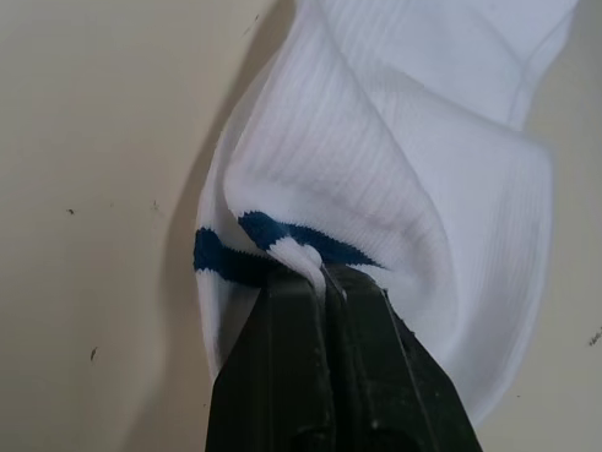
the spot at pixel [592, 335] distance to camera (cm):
15.2
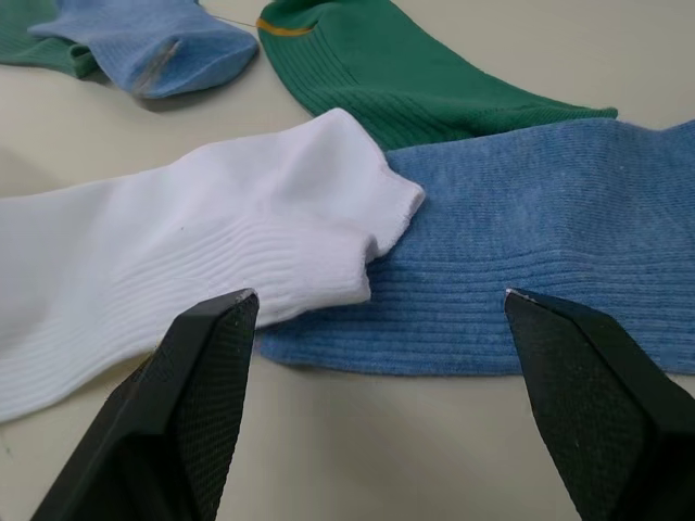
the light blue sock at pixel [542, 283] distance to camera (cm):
12.2
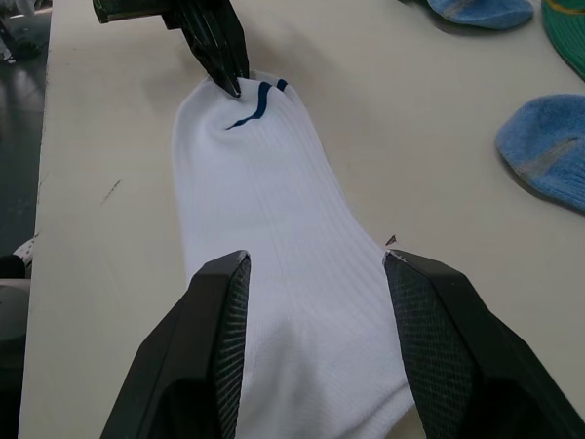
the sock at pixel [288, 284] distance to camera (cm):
16.8
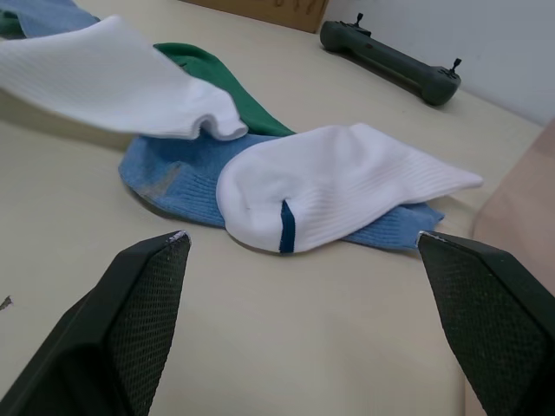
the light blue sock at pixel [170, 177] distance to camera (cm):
19.9
